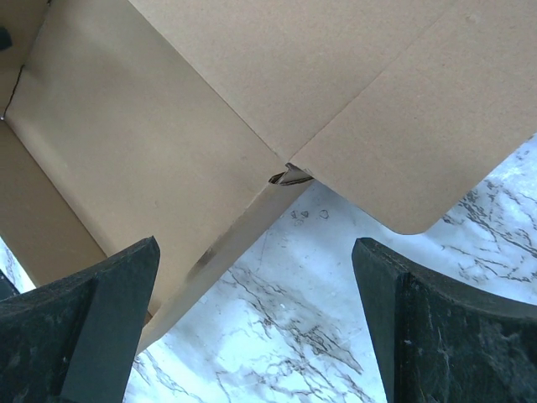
To be in line with the box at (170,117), the fingertips should slide 61 millimeters to the left.
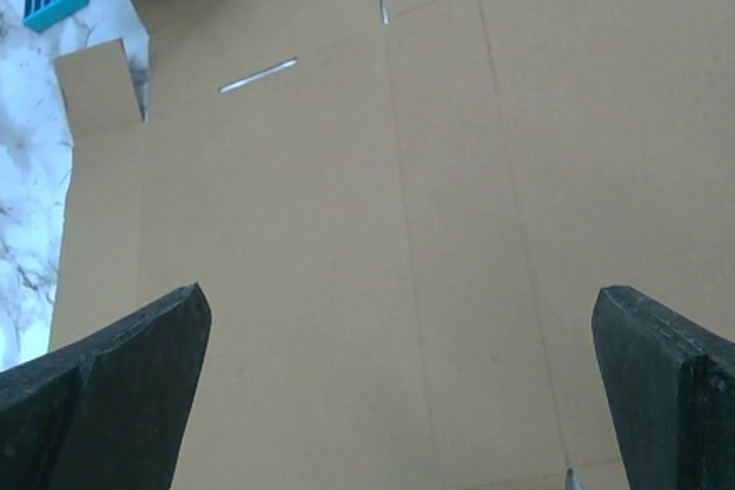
To be in line with the cardboard at (687,97), the fingertips should slide 127 millimeters to the right.
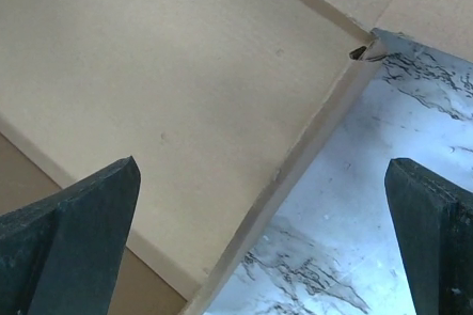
To be in line with the box at (175,11), the fingertips should slide 46 millimeters to the left.
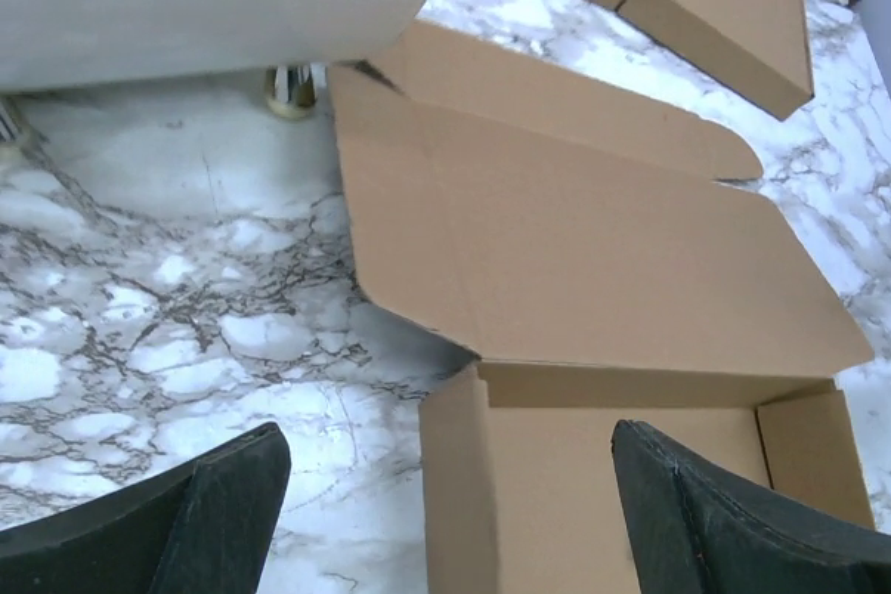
To be in line with the lid at (537,229), the fingertips should slide 40 millimeters to the right.
